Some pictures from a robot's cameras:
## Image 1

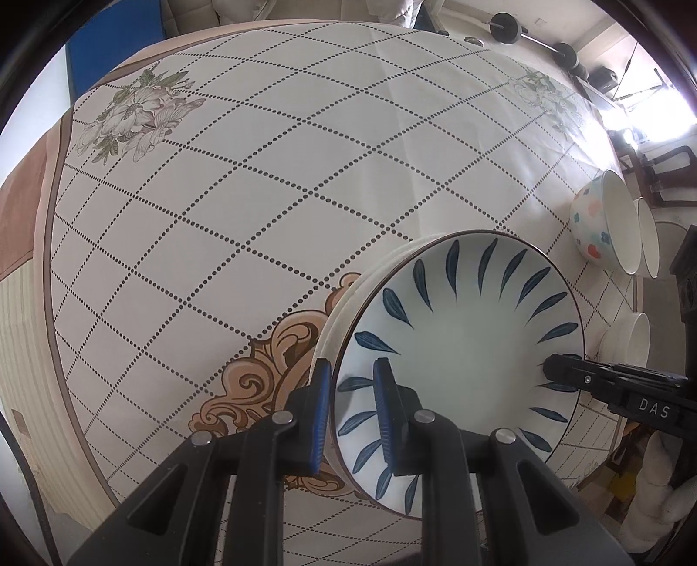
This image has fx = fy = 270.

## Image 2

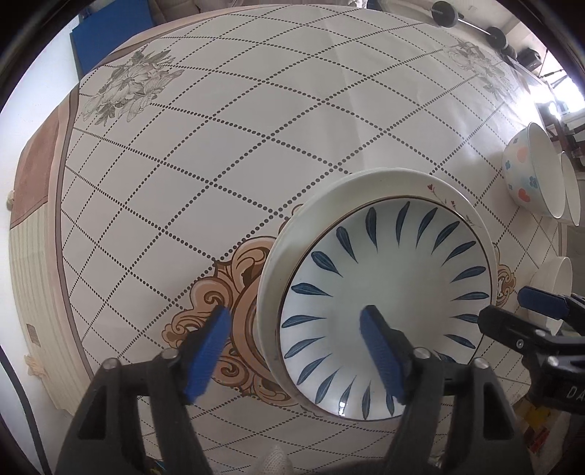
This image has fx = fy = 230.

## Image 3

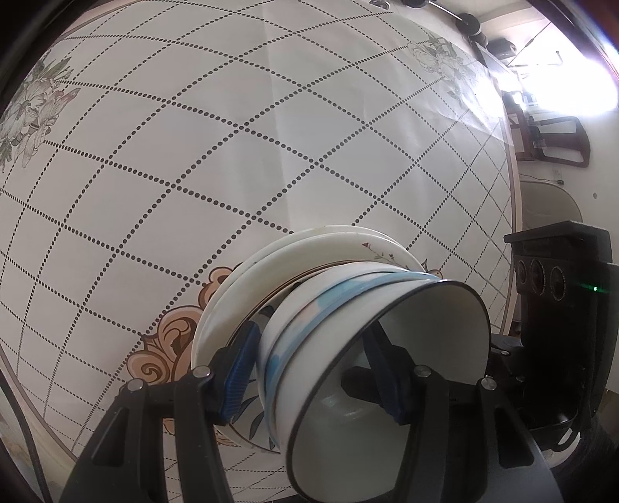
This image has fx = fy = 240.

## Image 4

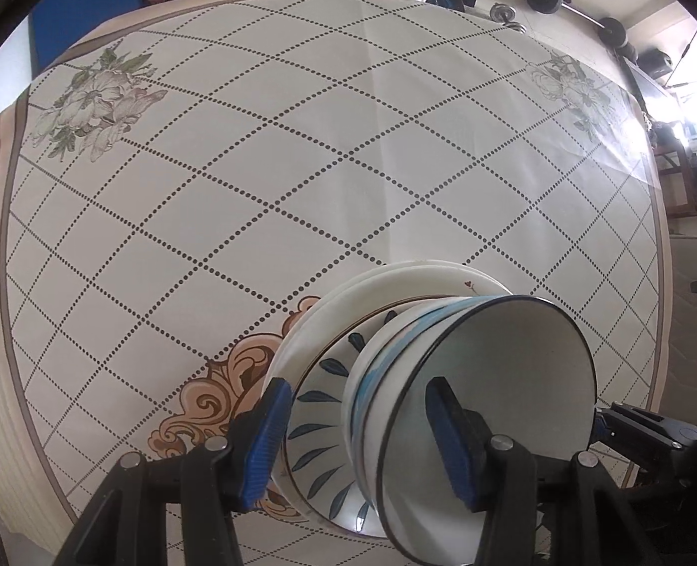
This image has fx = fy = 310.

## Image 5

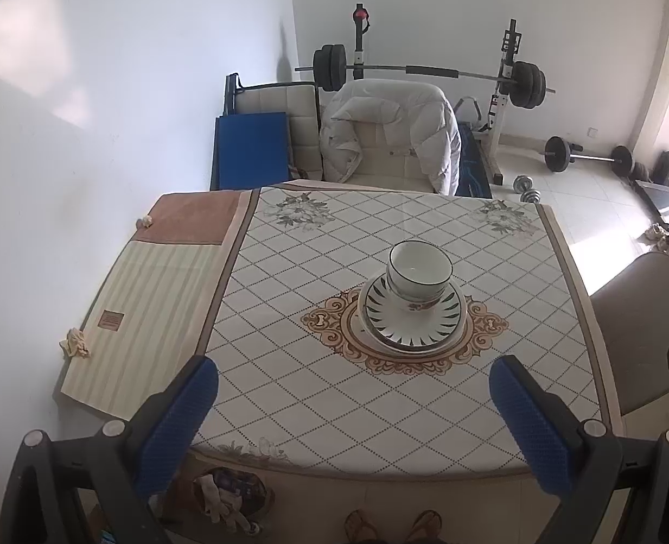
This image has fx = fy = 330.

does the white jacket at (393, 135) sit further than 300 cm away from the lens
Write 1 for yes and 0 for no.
0

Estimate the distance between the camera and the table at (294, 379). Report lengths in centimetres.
Looks like 57.2 cm.

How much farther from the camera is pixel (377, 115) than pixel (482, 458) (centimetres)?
Just about 76.4 cm.

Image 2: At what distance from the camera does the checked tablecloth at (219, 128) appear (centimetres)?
17.6 cm.

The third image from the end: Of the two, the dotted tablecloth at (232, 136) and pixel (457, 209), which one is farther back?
Pixel (457, 209) is further away.

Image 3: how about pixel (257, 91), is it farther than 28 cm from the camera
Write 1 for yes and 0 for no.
0

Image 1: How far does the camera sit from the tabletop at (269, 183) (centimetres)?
It's 18.1 cm away.

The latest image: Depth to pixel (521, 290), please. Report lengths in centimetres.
64.9 cm, roughly.

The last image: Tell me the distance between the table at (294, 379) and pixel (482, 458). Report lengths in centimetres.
About 35.6 cm apart.

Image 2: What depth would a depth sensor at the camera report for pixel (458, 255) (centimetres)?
Roughly 14.9 cm from the viewpoint.

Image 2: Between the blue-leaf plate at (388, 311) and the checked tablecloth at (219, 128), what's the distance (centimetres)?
Approximately 21.4 cm.

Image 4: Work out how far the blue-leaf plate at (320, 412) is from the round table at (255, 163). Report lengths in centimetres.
approx 17.1 cm

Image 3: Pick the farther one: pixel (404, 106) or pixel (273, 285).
Farther: pixel (404, 106)

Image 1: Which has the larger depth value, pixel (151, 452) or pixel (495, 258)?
I think pixel (151, 452).

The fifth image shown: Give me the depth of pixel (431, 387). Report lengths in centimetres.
Its depth is about 54.2 cm.

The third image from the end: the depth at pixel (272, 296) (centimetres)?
12.9 cm or so.

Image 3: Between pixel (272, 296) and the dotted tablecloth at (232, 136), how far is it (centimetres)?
Around 11.5 cm.

